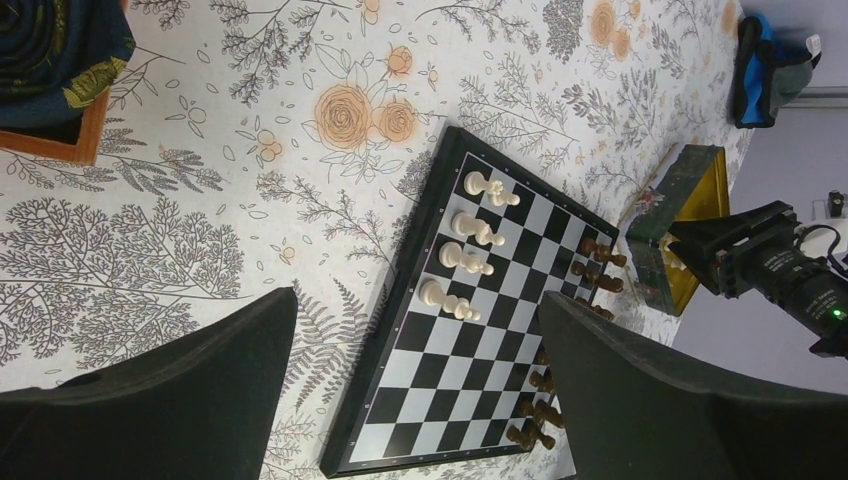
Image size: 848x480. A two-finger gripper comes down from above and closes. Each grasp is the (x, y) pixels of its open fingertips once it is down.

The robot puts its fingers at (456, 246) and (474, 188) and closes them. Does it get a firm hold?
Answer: No

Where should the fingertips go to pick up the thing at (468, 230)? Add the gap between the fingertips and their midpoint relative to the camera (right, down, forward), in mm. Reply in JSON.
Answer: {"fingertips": [[443, 219], [485, 216]], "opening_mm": 43, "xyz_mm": [30, -21, 326]}

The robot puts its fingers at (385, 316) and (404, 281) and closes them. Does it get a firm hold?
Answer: No

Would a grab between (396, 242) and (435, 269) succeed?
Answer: No

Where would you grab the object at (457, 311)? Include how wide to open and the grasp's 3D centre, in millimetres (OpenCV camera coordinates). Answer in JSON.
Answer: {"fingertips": [[421, 307], [458, 288]], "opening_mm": 36, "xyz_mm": [11, 39, 320]}

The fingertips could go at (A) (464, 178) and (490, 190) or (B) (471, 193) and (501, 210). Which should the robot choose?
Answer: A

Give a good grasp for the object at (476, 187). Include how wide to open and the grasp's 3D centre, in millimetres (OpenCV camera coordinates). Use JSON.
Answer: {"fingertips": [[456, 181], [498, 178]], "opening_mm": 45, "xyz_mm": [39, -49, 325]}

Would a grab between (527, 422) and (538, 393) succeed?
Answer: Yes

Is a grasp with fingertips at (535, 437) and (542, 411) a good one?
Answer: No

